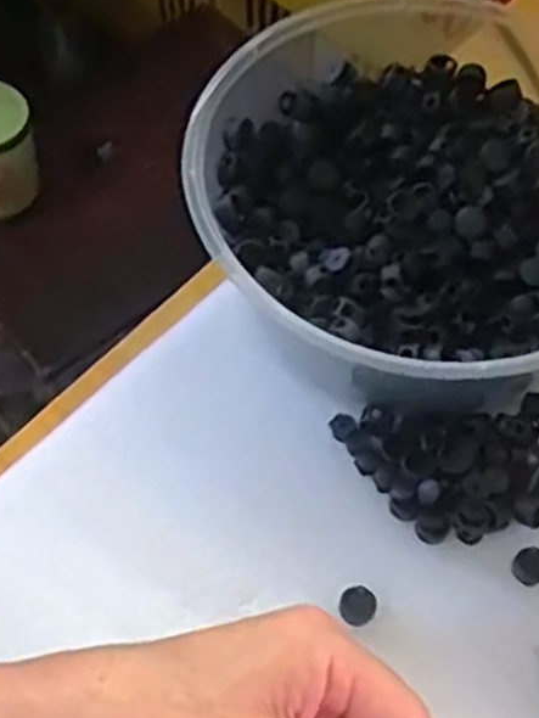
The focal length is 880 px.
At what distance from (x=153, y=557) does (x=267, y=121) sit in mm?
250

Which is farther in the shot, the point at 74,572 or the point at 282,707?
the point at 74,572

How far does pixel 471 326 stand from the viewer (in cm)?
45.3

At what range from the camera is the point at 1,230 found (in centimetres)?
86.2

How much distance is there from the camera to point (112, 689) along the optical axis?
0.246 metres

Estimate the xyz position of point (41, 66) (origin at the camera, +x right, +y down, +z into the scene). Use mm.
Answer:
(-365, -471, 1514)

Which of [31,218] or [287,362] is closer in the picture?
[287,362]

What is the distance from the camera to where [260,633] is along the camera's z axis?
26.4cm

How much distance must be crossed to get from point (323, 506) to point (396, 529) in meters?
0.040

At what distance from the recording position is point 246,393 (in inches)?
18.81

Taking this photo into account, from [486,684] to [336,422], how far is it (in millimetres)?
153

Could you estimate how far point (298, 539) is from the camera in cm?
44.3

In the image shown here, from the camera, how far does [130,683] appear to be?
0.248 metres

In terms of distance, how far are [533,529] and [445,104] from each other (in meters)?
0.254

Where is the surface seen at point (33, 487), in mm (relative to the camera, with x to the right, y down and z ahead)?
(-120, 67, 459)

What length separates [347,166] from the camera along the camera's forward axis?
0.514 metres

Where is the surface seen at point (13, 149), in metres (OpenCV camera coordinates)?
(-0.209, -0.171, 0.767)

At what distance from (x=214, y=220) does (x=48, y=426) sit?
0.479ft

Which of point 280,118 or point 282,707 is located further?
point 280,118

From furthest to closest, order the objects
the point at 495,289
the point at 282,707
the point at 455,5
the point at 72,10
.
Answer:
the point at 72,10, the point at 455,5, the point at 495,289, the point at 282,707

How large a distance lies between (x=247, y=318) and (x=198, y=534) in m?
0.123

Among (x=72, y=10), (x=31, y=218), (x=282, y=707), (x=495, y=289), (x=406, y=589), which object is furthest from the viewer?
(x=72, y=10)

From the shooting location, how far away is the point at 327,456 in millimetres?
461
